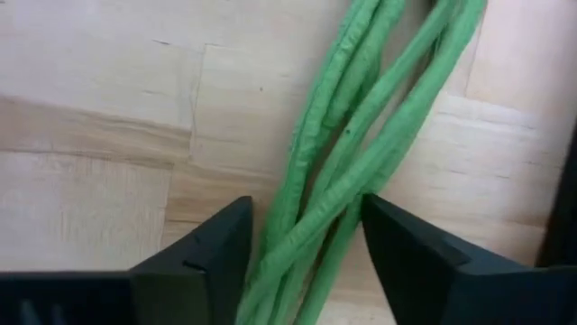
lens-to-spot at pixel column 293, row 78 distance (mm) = 99
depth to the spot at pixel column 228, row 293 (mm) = 74
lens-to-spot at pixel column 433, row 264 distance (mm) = 65
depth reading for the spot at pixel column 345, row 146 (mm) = 94
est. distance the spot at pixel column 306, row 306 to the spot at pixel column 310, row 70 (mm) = 82
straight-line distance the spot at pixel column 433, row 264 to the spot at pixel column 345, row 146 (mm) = 42
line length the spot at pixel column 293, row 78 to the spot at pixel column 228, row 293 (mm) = 69
